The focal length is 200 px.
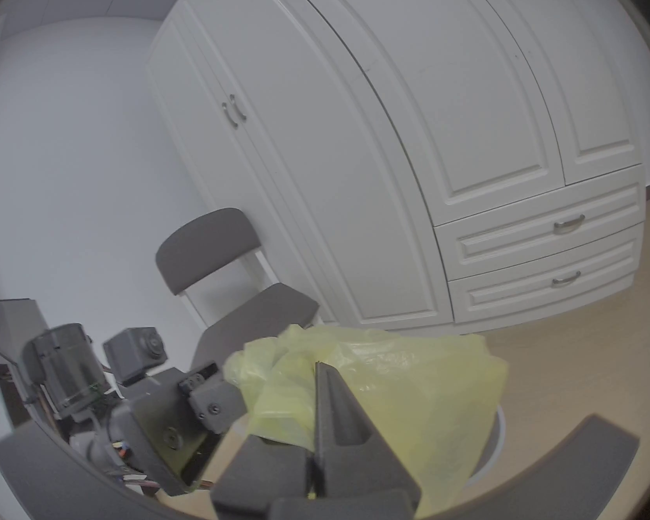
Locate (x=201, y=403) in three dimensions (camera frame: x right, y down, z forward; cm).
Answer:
(-6.4, 7.7, 8.1)

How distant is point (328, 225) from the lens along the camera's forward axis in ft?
2.109

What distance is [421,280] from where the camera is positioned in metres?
0.611

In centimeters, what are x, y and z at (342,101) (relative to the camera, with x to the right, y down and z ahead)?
(5.1, -40.9, 44.3)

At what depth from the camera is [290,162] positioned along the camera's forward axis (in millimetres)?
582

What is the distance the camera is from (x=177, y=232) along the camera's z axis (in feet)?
2.043

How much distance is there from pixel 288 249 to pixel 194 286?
547 mm

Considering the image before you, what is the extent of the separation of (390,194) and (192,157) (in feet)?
2.665

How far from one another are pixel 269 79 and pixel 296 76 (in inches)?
3.65

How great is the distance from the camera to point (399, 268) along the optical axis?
0.619 meters

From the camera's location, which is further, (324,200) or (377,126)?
(324,200)

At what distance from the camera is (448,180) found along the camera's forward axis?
44.8cm

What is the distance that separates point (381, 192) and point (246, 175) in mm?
466

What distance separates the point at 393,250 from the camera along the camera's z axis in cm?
60.1

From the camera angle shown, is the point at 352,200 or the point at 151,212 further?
the point at 151,212

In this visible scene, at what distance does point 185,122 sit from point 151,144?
0.841 feet

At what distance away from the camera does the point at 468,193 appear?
441mm

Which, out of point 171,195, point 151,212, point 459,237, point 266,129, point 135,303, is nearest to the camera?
point 459,237

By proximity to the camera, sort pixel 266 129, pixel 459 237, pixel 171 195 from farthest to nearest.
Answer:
pixel 171 195 → pixel 266 129 → pixel 459 237

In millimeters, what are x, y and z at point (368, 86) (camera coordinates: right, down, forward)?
(114, -425, 403)

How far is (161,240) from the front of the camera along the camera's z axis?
0.779 meters

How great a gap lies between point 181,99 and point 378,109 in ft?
2.636

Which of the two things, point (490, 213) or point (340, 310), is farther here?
point (340, 310)
